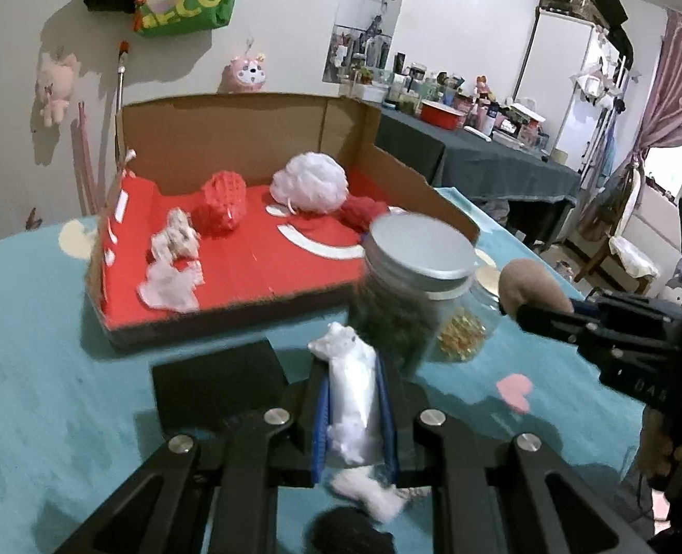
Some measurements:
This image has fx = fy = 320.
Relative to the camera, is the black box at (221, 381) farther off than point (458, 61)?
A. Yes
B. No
B. No

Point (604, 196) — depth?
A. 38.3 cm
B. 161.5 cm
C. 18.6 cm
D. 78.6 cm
B. 161.5 cm

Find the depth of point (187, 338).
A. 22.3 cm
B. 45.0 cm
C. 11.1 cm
A. 22.3 cm

